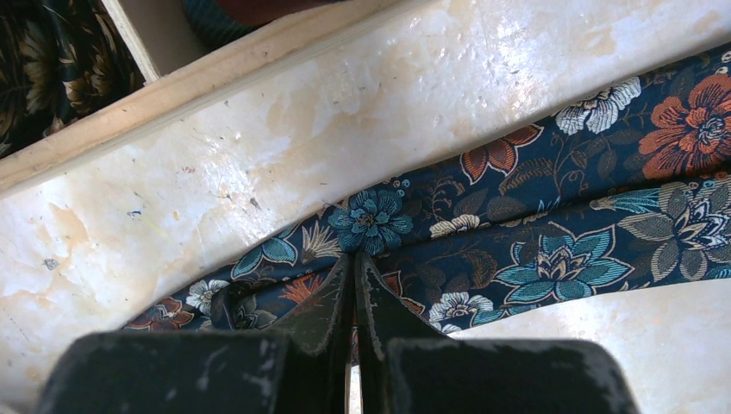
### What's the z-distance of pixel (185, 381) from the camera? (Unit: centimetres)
Pixel (185, 381) sits about 3.1 cm away.

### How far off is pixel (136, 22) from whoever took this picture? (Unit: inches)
Somewhere near 4.8 in.

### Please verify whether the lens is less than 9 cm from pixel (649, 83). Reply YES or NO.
NO.

